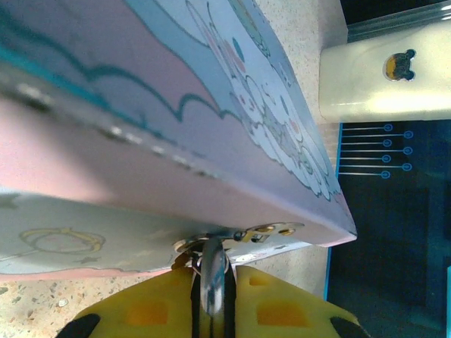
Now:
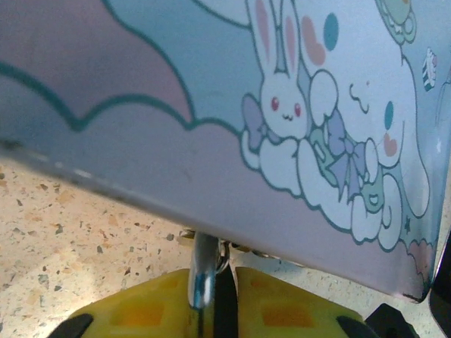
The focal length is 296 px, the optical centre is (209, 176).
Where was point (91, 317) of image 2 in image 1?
on the gripper
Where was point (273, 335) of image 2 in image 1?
on the gripper
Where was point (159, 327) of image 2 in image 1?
on the gripper
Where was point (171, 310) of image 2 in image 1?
on the gripper
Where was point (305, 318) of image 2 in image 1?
on the gripper
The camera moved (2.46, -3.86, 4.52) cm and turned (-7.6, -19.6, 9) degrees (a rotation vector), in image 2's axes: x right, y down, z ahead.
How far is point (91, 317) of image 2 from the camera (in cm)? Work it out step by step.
Match in image 1: it moves with the camera, so can't triangulate
Estimated depth ≈ 6.2 cm
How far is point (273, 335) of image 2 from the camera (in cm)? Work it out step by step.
Match in image 1: it moves with the camera, so can't triangulate
Estimated depth ≈ 5.6 cm
